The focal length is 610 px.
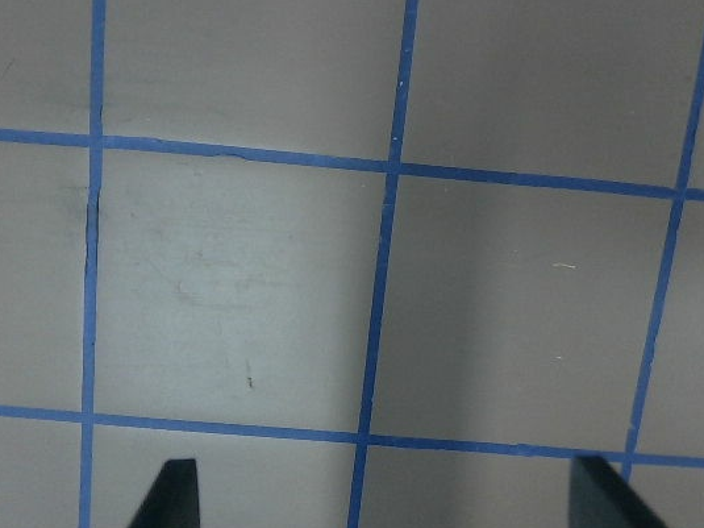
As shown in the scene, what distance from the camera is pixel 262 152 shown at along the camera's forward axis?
491mm

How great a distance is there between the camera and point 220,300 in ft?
1.684

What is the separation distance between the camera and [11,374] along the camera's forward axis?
20.33 inches

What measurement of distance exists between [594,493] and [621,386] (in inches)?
17.92

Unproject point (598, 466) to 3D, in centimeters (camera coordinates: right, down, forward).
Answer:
(5.5, 4.5, 13.9)

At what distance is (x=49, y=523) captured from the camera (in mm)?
545

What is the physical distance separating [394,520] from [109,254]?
34.5 centimetres

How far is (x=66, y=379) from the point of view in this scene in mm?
520

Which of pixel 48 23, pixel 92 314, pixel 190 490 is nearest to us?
pixel 190 490

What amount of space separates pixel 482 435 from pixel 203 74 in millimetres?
389

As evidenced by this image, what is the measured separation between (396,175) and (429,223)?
0.159ft

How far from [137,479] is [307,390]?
17.3cm

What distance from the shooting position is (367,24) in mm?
476

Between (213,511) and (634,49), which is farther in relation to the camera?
(213,511)

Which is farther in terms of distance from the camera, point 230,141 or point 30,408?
point 30,408

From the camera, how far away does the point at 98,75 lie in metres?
0.473

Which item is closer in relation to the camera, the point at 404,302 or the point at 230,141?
the point at 230,141

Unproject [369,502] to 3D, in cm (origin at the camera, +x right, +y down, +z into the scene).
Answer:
(1.5, 21.5, 55.6)

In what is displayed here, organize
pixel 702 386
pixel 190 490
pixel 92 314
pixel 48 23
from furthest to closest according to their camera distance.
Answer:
pixel 702 386
pixel 92 314
pixel 48 23
pixel 190 490

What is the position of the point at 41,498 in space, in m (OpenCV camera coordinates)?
(-0.278, 0.209, 0.540)

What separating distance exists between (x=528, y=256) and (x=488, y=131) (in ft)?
0.363

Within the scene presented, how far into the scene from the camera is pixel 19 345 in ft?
1.679

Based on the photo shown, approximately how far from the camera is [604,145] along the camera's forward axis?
0.504m
